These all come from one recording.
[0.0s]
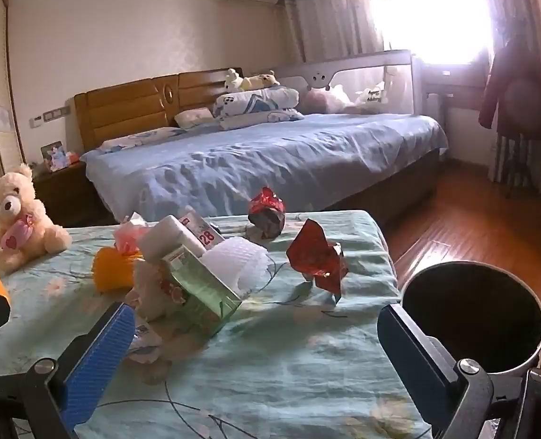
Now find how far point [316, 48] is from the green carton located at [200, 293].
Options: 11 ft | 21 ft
11 ft

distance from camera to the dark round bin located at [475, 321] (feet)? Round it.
1 ft.

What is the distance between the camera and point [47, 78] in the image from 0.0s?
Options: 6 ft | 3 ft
6 ft

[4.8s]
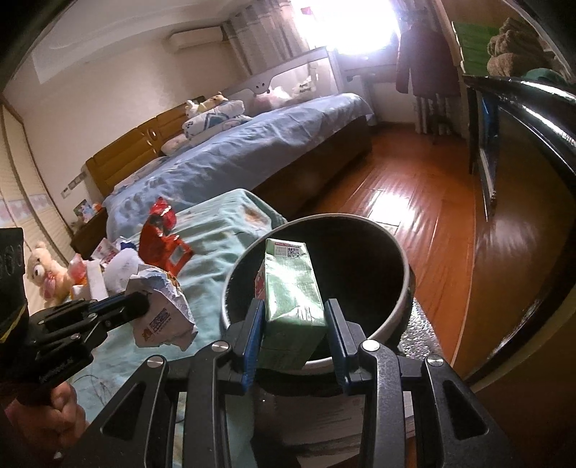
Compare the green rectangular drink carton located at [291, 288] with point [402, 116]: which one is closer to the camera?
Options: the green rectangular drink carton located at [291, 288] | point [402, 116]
the green rectangular drink carton located at [291, 288]

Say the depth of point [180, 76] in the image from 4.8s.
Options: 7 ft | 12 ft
7 ft

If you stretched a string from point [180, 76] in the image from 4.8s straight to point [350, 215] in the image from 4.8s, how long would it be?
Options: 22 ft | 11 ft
11 ft

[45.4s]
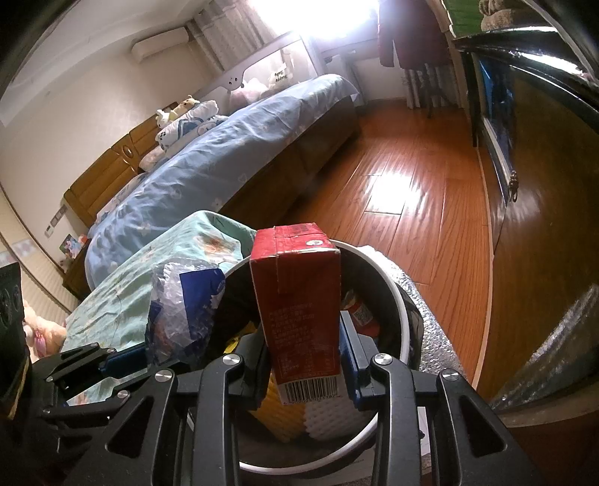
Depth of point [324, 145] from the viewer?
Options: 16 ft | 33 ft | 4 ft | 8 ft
4 ft

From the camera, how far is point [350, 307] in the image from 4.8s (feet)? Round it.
1 ft.

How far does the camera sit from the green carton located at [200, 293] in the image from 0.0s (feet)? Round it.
1 ft.

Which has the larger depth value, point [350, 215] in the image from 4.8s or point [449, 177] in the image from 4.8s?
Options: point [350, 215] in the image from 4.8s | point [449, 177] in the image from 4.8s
point [449, 177] in the image from 4.8s

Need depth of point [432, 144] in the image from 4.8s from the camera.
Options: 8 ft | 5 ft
5 ft

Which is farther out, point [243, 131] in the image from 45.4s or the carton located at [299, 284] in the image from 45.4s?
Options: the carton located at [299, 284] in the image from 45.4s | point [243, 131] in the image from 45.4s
point [243, 131] in the image from 45.4s

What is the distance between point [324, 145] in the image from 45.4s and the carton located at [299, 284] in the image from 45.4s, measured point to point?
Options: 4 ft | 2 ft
4 ft

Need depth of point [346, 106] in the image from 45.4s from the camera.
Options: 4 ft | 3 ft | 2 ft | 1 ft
4 ft

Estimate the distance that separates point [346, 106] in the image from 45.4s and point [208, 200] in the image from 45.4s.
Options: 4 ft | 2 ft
4 ft

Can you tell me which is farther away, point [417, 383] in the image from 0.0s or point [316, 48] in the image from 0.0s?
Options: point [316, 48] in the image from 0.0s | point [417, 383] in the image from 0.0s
point [316, 48] in the image from 0.0s

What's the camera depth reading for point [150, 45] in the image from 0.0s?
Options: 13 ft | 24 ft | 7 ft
7 ft

